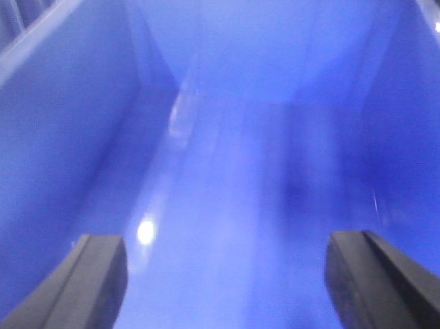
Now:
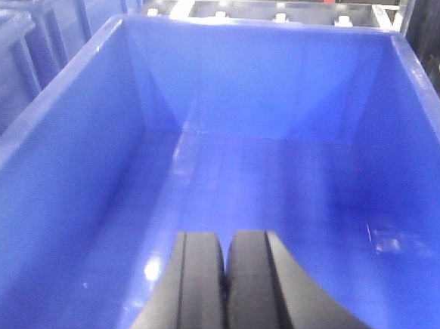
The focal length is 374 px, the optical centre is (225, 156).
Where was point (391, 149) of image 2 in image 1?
[407, 116]
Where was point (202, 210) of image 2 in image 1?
[199, 174]
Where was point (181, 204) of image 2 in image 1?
[176, 167]
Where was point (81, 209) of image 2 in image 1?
[68, 168]
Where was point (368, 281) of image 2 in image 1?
hidden
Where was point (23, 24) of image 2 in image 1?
out of view
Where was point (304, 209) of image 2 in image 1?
[307, 177]
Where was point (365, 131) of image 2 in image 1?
[377, 96]
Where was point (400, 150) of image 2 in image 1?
[417, 116]
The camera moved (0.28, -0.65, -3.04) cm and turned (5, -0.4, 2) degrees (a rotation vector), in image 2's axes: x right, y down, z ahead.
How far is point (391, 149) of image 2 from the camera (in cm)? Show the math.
Same point in image 1: (407, 116)
Lens distortion: small
Corrected for the turn = (407, 116) rotated by (-5, 0.4, -2) degrees = (408, 142)
Disparity in x = 408 − 391 = 17 px
Pixels from centre = 408 − 225 = 183 px
Depth = (focal length × move right − pixels from centre × move ahead) ÷ disparity = (374 × 0.28 − 183 × (-3.04)) ÷ 17 = (104.72 − (-556.32)) ÷ 17 = 661.04 ÷ 17 = 38.9 cm
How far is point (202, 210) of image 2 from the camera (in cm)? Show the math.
Same point in image 1: (199, 174)
Lens distortion: small
Corrected for the turn = (199, 174) rotated by (-5, 0.4, -2) degrees = (203, 208)
Disparity in y = 208 − 210 = -2 px, too small to triangulate
Depth by eye ≈ 44.2 cm
